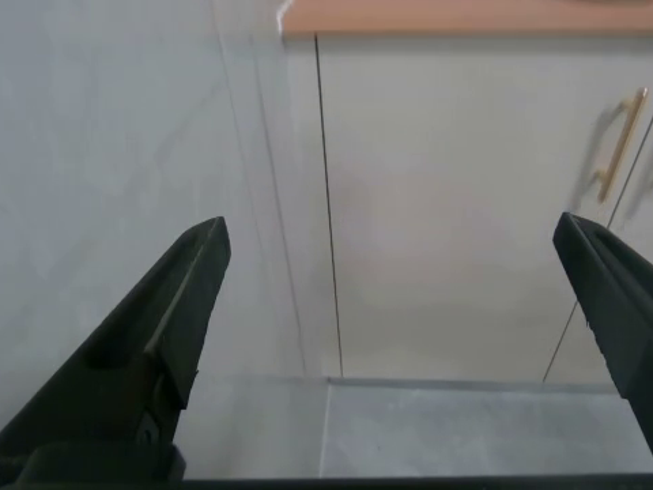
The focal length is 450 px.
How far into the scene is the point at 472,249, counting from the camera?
The depth of the point at 472,249 is 0.645 metres.

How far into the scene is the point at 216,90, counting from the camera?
The depth of the point at 216,90 is 0.299 metres.

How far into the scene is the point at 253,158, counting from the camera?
The depth of the point at 253,158 is 0.381 metres.

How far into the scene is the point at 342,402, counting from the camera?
The depth of the point at 342,402 is 0.939 metres.

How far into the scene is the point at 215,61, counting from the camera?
The depth of the point at 215,61 is 0.296 metres.

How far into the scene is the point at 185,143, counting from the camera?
The depth of the point at 185,143 is 0.260 metres.

